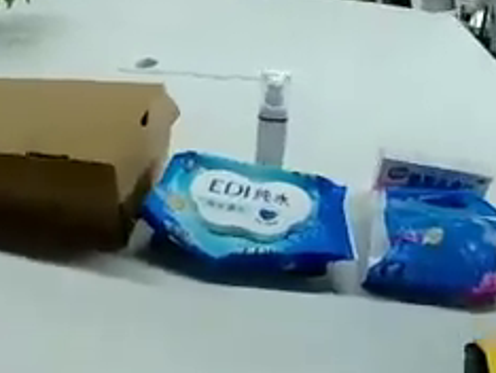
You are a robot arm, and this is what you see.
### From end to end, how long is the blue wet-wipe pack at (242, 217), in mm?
178 mm.

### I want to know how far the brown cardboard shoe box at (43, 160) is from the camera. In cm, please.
36.4 cm.

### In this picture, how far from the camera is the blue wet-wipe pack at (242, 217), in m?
0.382 m.

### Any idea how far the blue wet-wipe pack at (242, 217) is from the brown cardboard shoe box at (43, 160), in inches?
7.0 in.

